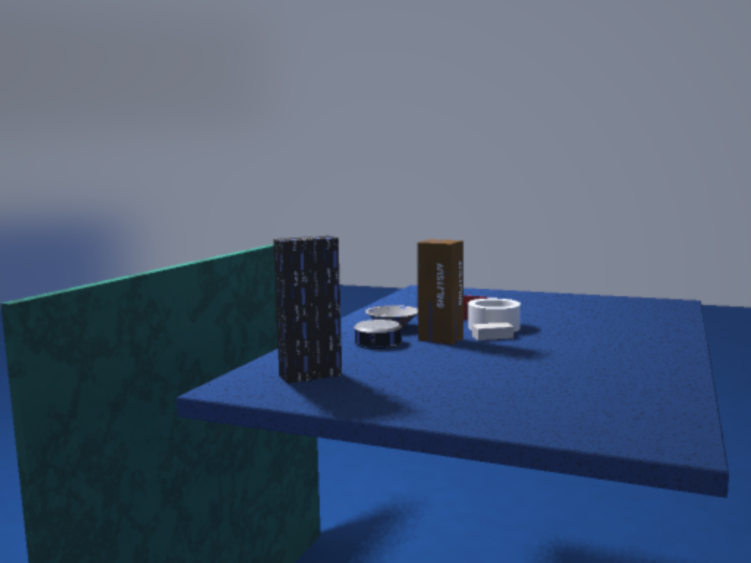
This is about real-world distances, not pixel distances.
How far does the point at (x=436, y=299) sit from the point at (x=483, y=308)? Approx. 5 in
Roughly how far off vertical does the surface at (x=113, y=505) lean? Approx. 0 degrees
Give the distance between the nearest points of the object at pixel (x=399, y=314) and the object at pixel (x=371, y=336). Approx. 1 in
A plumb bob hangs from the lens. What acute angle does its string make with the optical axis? Approx. 80 degrees
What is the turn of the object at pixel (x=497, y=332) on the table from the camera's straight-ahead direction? Approx. 80 degrees
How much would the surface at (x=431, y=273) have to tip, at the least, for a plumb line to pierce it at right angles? Approx. 90 degrees
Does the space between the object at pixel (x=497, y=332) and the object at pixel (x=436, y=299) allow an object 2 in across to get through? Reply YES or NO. NO
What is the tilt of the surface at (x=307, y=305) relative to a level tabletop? Approx. 90 degrees
